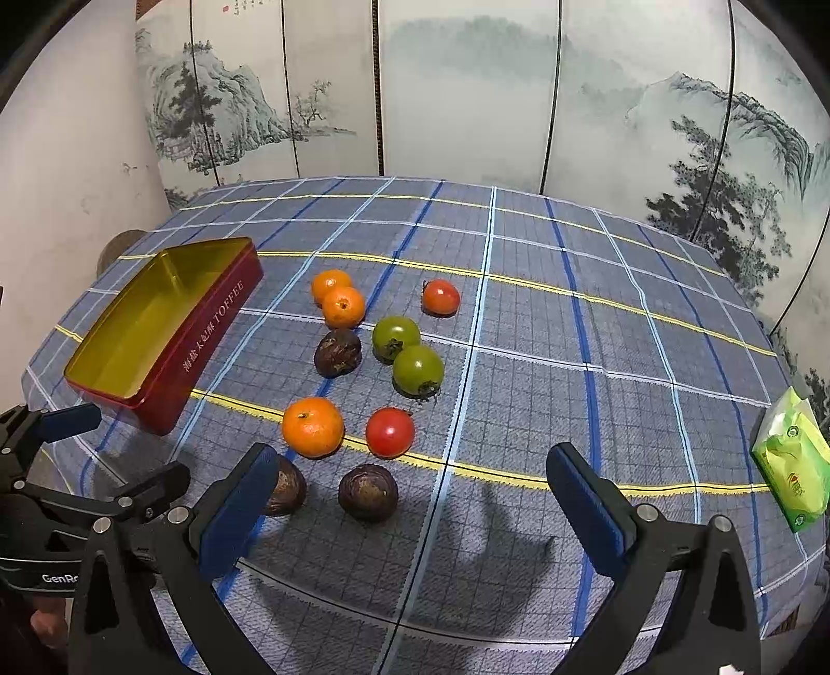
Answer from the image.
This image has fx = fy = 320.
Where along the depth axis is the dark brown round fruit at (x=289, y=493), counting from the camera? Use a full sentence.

In camera coordinates, the dark brown round fruit at (x=289, y=493) has a depth of 16.8 centimetres.

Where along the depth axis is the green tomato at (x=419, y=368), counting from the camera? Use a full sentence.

In camera coordinates, the green tomato at (x=419, y=368) has a depth of 21.6 centimetres.

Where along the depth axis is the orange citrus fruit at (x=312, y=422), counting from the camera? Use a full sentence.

In camera coordinates, the orange citrus fruit at (x=312, y=422) has a depth of 18.6 centimetres.

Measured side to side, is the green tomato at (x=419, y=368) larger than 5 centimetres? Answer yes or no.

no

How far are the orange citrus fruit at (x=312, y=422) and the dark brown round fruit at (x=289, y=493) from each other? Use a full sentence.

Measured point to point, the orange citrus fruit at (x=312, y=422) and the dark brown round fruit at (x=289, y=493) are 4.7 centimetres apart.

